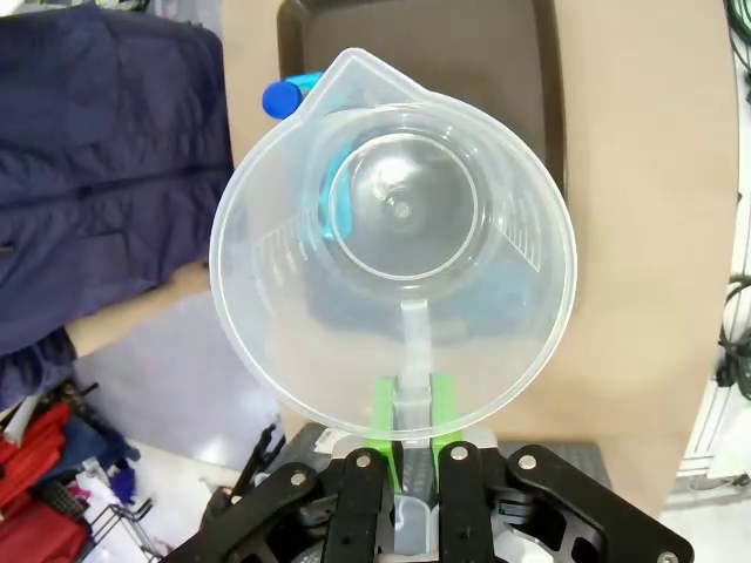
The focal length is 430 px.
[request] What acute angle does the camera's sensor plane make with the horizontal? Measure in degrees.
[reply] 24°.
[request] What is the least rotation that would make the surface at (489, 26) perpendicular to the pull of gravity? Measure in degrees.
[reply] 1°.
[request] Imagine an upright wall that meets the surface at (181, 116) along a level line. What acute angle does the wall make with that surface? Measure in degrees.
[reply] 14°.
